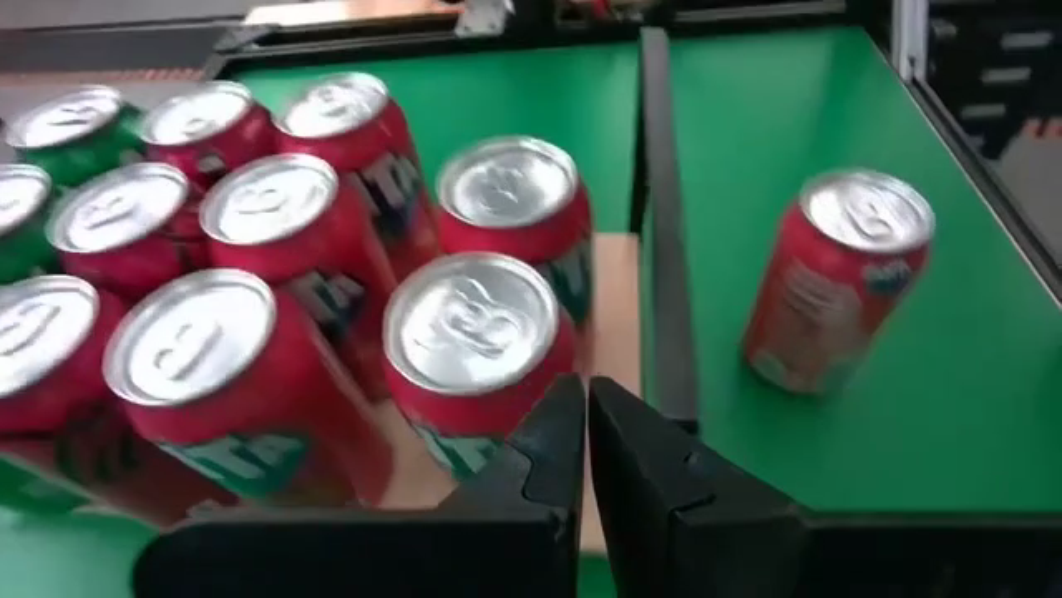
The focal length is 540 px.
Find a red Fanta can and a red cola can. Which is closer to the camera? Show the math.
Red Fanta can: pixel (68, 437), depth ≈ 18.6 cm
Red cola can: pixel (857, 223), depth ≈ 23.9 cm
Compare the depths: 18.6 < 23.9
Answer: red Fanta can
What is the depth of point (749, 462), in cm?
29.6
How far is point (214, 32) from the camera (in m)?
2.681
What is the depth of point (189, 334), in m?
0.175
